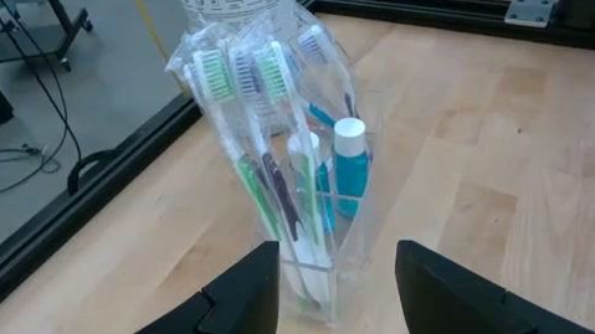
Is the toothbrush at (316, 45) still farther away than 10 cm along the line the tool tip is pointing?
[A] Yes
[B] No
A

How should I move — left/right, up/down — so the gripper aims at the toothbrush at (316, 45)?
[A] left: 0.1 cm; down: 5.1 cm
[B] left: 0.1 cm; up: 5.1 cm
B

